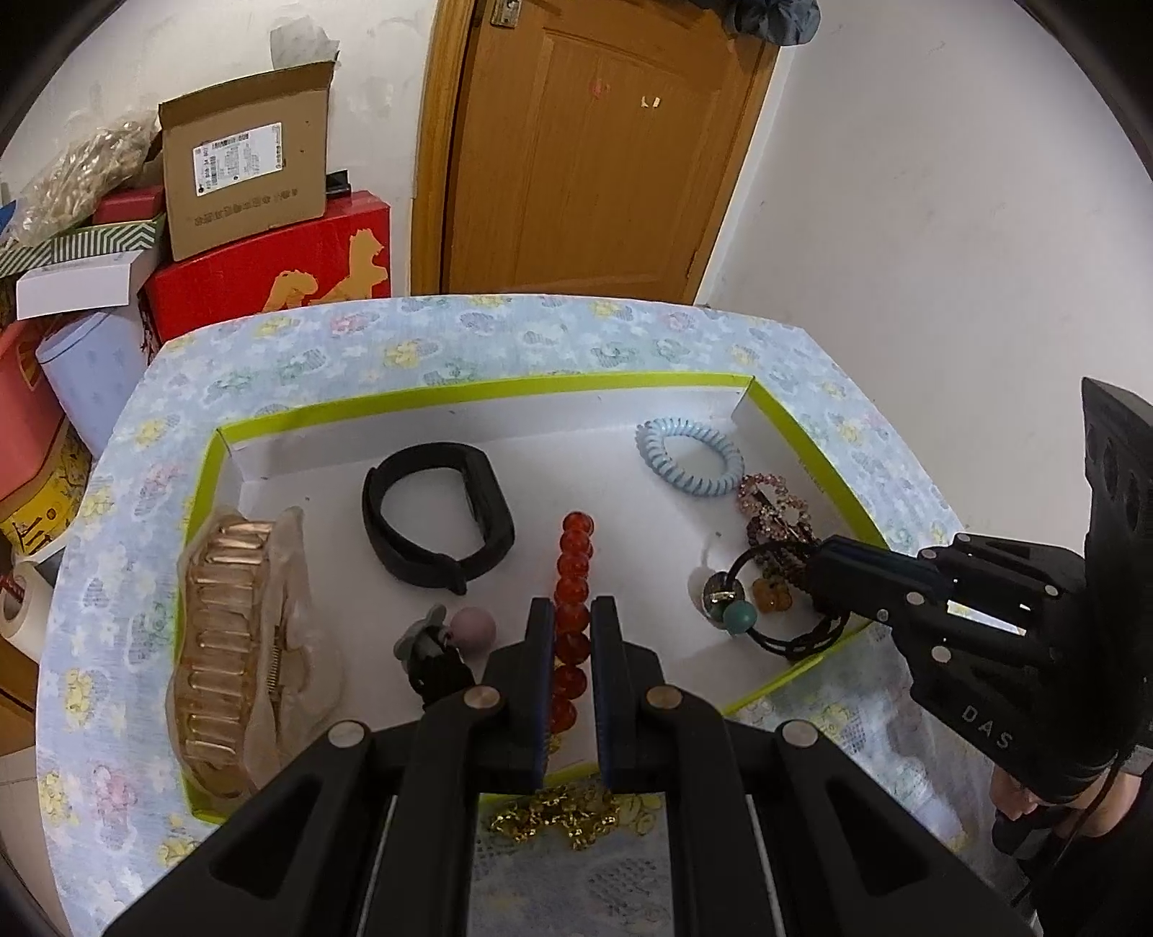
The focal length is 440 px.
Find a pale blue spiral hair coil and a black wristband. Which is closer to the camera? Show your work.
Pale blue spiral hair coil: pixel (650, 434), depth: about 21.9 cm
Black wristband: pixel (414, 564), depth: about 14.1 cm
Comparison: 14.1 < 21.9
Answer: black wristband
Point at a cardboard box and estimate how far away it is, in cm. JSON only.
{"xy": [334, 258], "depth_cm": 53.2}
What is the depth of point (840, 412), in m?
0.305
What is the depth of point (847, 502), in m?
0.189
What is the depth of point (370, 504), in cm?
15.4
